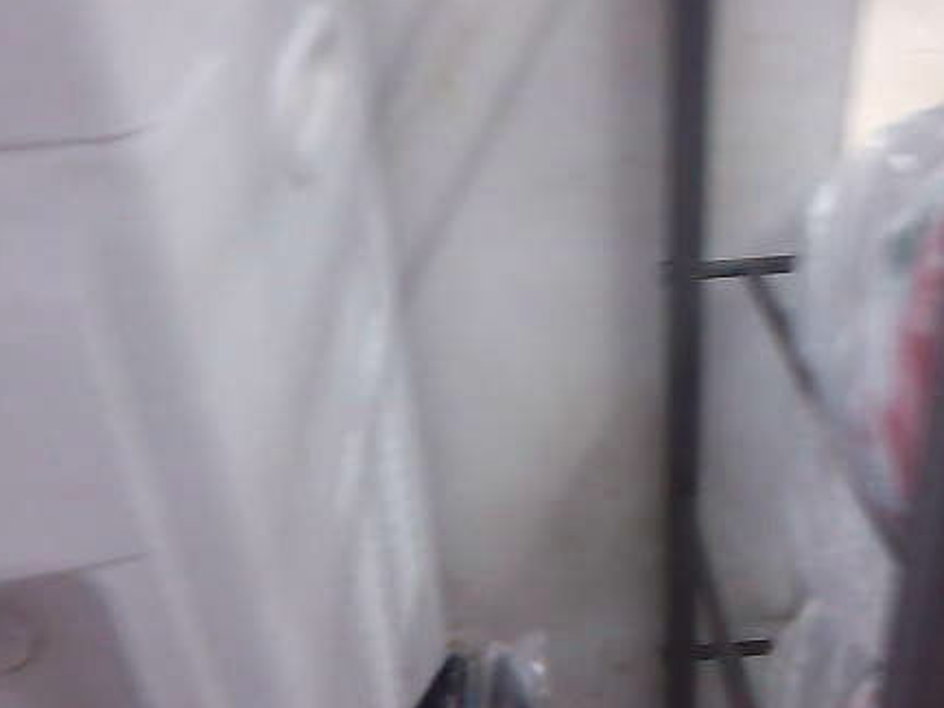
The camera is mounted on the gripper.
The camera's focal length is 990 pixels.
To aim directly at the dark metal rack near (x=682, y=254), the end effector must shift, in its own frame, down.
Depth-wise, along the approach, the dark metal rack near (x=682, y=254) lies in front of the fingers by 39.9 cm.
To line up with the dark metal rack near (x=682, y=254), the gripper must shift right.
